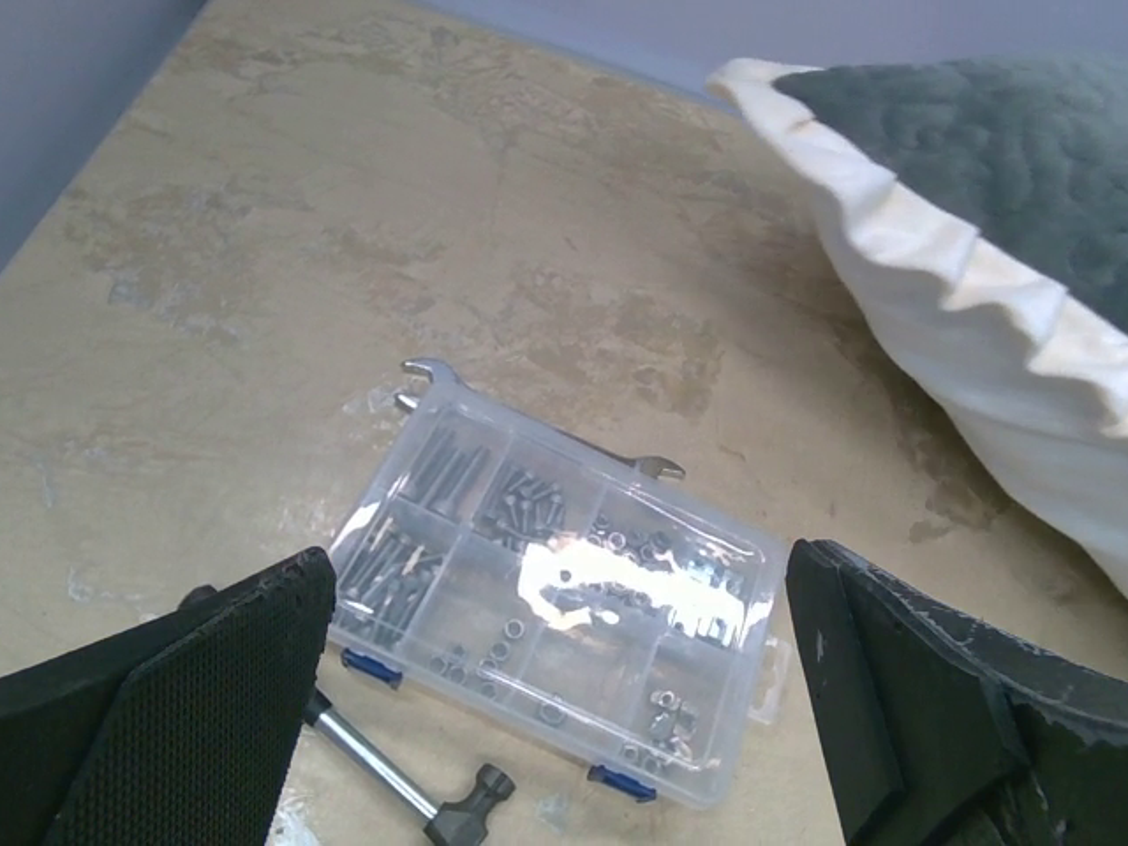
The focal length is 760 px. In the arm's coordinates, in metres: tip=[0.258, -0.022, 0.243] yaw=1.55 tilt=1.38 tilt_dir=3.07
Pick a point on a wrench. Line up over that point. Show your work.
Wrench: at (436, 376)
Going straight down, the gripper lands at: (464, 735)
Offset right in the picture: about -0.034 m
Offset up in the picture: about 0.184 m
Picture right, in the arm's axes = (cos(yaw), sin(yaw)) = (cos(1.55), sin(1.55)) = (0.021, 1.000)
Picture up, in the arm's axes = (-sin(yaw), cos(yaw)) = (-1.000, 0.021)
Move = offset right * picture right + offset up * picture up = -0.034 * (0.021, 1.000) + 0.184 * (-1.000, 0.021) = (-0.185, -0.030) m
New position = tip + move = (0.258, -0.022) + (-0.185, -0.030) = (0.073, -0.052) m
Distance to move = sqrt((-0.185)^2 + (-0.030)^2) = 0.187 m
Already lined up (within 0.02 m)? 0.187 >= 0.02, so no
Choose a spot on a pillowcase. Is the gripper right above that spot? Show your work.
Pillowcase: at (1125, 194)
Going straight down, the gripper lands at: (464, 735)
Offset right in the picture: about 0.310 m
Offset up in the picture: about 0.256 m
Picture right, in the arm's axes = (cos(yaw), sin(yaw)) = (cos(1.55), sin(1.55)) = (0.021, 1.000)
Picture up, in the arm's axes = (-sin(yaw), cos(yaw)) = (-1.000, 0.021)
Move = offset right * picture right + offset up * picture up = 0.310 * (0.021, 1.000) + 0.256 * (-1.000, 0.021) = (-0.249, 0.315) m
New position = tip + move = (0.258, -0.022) + (-0.249, 0.315) = (0.009, 0.293) m
Distance to move = sqrt((-0.249)^2 + 0.315^2) = 0.402 m
Lined up (within 0.02 m)? 0.402 >= 0.02, so no
